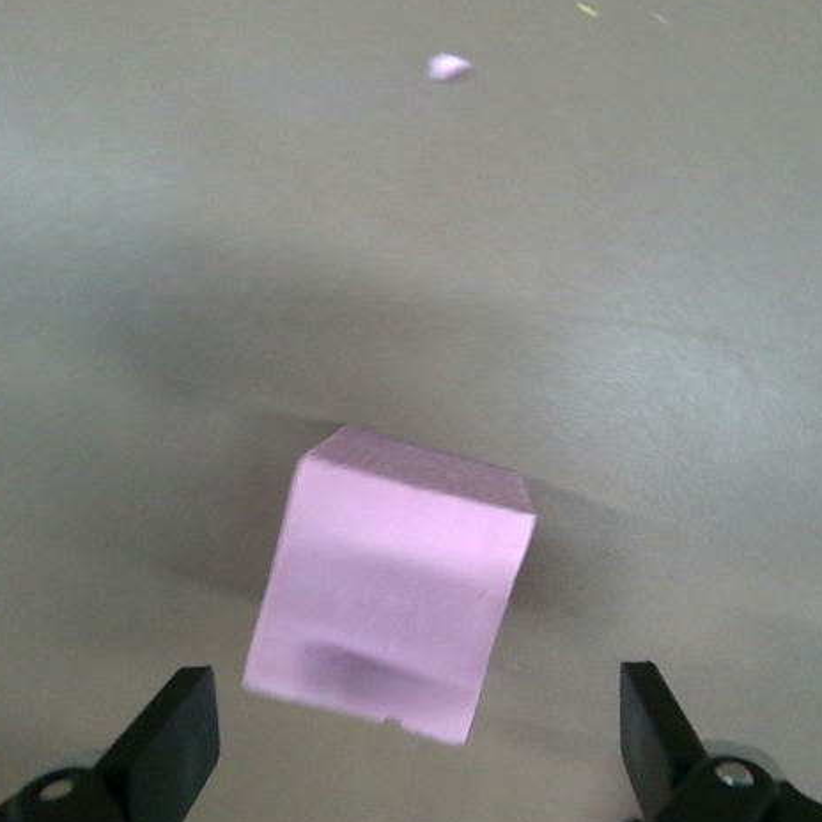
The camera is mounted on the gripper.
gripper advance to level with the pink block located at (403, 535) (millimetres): 8
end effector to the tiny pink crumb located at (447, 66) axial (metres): 0.068
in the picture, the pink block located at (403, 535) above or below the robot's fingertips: above
